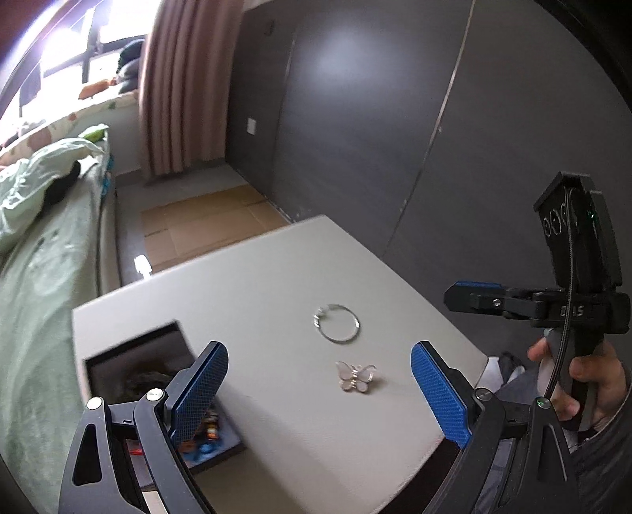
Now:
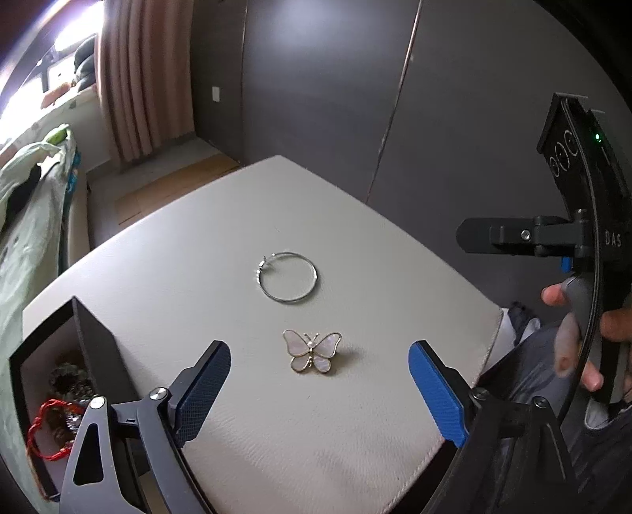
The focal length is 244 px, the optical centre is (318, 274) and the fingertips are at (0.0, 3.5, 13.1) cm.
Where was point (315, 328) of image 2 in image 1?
[358, 361]
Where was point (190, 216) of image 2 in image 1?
[249, 263]
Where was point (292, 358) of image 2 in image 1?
[342, 380]
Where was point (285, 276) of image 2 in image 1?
[335, 322]
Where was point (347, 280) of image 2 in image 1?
[379, 330]
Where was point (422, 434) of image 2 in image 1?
[428, 436]
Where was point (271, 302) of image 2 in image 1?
[326, 341]
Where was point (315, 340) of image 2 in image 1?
[358, 369]
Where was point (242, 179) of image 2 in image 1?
[294, 236]
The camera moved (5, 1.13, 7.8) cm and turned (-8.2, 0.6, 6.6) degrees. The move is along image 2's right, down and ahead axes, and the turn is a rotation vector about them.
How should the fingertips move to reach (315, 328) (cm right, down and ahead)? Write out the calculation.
Same point in image 1: (358, 361)
Lens distortion: too large to triangulate
Depth by eye ≈ 18.0 cm
Right of the camera = (x − centre x) × depth / focal length = (315 − 318) × 18.0 / 244 = -0.2 cm
Down from the camera = (y − centre y) × depth / focal length = (328 − 274) × 18.0 / 244 = 4.0 cm
From the fingertips = (right, down, depth) − fingertips = (-0.2, 4.0, 18.0) − (0.0, 3.5, 13.1) = (-0.2, 0.5, 4.9) cm
Would the fingertips close on that exact spot? no
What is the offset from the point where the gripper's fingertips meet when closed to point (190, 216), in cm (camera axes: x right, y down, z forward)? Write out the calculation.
Same point in image 1: (249, 263)
Lens distortion: too large to triangulate
Depth by eye ≈ 23.7 cm
Right of the camera ≈ -14.0 cm
Down from the camera ≈ -6.4 cm
From the fingertips = (right, down, depth) − fingertips = (-14.0, -6.4, 23.7) − (0.0, 3.5, 13.1) = (-14.0, -9.9, 10.6) cm
Would the fingertips close on that exact spot? no
